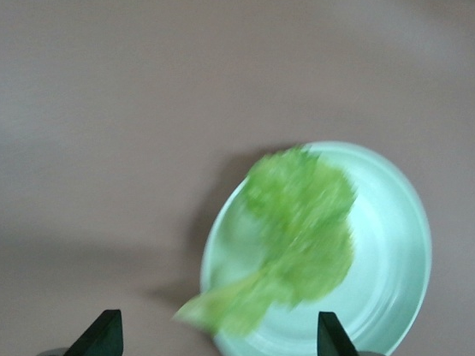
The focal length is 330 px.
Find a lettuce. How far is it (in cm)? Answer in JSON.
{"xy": [299, 197], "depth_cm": 24.7}
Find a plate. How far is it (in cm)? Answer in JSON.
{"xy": [377, 299], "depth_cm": 30.0}
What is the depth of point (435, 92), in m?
0.31
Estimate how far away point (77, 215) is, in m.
0.24
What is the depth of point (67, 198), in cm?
23.5
